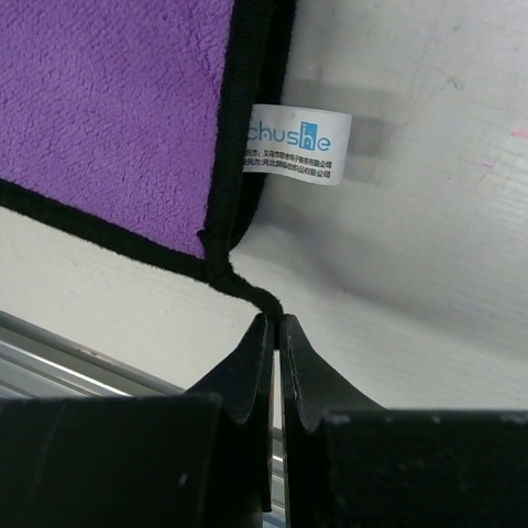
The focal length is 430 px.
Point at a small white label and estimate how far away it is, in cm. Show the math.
Position in the image: (300, 143)
Endpoints: (247, 136), (345, 151)
Size in pixels = √((345 − 247)² + (151 − 136)²) = 99 px
True size ≈ 3.0 cm
Depth = focal length × true size / size in pixels = 430 × 3.0 / 99 = 13.0 cm
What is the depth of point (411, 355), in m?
0.178
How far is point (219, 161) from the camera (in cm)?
12.8
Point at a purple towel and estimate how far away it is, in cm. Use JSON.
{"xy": [92, 116], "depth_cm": 13.8}
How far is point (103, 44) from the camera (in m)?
0.127
